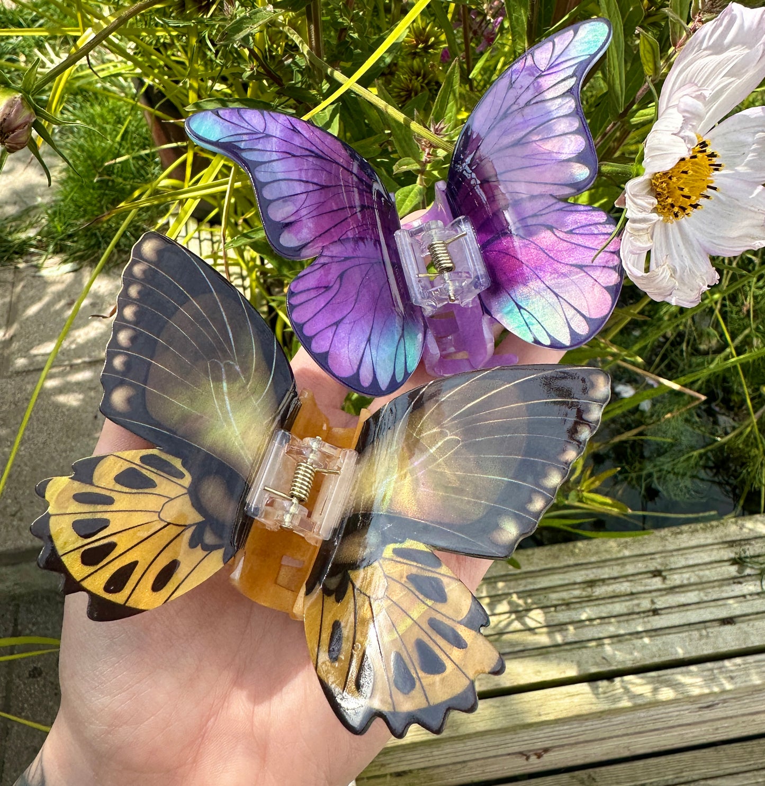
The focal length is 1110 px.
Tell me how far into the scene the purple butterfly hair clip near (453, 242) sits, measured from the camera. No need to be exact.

29 centimetres.

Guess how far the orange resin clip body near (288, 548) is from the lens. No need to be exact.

27 centimetres.

